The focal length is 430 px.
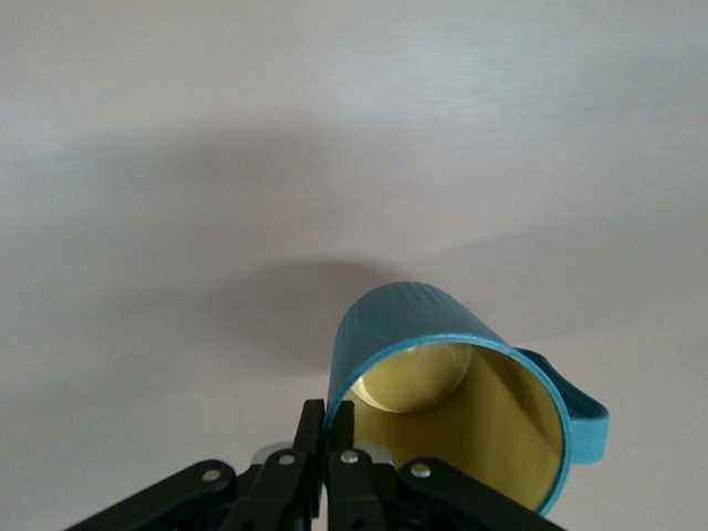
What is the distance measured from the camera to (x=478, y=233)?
27.1 centimetres

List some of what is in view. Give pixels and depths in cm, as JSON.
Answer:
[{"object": "teal cup", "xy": [441, 375], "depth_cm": 23.3}]

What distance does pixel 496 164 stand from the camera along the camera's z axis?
0.26 metres

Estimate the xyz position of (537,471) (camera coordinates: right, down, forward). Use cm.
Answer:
(6.7, 7.6, 15.9)

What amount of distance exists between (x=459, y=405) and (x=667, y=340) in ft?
0.60

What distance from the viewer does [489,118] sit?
25.0cm

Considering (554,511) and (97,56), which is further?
(554,511)

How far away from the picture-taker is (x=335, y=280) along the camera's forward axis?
0.910ft

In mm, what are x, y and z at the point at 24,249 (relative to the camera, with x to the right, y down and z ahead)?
(-207, -11, 265)

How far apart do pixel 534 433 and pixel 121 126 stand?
10.39 inches

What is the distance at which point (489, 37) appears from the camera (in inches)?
9.30

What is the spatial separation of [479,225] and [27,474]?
0.37 meters

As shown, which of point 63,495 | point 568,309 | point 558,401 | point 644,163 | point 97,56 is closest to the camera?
point 558,401

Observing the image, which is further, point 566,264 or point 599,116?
point 566,264

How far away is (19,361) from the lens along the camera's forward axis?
0.29 meters

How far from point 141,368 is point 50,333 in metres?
0.06

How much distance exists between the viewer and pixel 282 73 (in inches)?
9.39

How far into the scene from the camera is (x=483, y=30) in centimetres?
23.5
